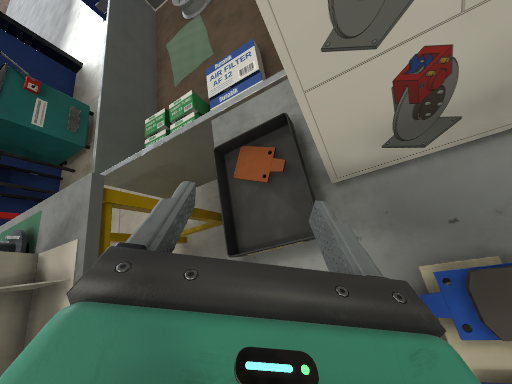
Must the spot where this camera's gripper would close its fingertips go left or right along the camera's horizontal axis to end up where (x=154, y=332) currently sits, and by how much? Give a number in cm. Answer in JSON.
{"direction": "left", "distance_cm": 2.3}

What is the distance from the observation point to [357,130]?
0.249 m

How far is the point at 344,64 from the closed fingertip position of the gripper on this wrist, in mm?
161

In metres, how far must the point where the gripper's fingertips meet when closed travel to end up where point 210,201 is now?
1.268

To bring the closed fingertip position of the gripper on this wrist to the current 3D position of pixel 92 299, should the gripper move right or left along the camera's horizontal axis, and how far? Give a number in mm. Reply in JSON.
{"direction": "left", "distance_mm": 43}

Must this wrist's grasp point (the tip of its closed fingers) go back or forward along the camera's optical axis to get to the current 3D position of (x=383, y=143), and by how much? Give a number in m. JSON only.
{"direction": "forward", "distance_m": 0.093}

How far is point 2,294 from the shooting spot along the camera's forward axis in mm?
463

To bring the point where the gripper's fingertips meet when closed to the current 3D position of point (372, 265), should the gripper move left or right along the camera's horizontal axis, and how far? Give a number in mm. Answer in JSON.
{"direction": "right", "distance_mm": 58}

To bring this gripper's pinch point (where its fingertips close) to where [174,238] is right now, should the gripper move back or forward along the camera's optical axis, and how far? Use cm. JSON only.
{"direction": "back", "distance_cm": 4.6}

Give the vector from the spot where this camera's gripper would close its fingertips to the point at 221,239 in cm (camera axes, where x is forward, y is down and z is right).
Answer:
(112.5, 27.9, -20.8)

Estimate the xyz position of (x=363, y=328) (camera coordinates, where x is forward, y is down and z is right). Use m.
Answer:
(0.063, 0.040, 0.032)

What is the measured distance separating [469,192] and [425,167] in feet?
0.163

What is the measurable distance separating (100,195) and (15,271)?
0.250m

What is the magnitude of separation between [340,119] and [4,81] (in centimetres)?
296.9

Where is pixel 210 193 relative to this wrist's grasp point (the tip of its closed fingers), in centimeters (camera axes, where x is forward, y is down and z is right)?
(124.7, 0.2, -30.1)

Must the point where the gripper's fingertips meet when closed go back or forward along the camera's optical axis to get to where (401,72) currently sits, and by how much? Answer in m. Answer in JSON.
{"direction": "forward", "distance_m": 0.040}

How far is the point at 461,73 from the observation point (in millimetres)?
201

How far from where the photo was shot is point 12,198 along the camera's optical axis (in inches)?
85.65

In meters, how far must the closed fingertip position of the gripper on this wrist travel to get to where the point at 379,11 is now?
0.188

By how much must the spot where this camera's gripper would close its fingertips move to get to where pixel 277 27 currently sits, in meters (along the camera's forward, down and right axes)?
(0.025, -0.154, 0.020)
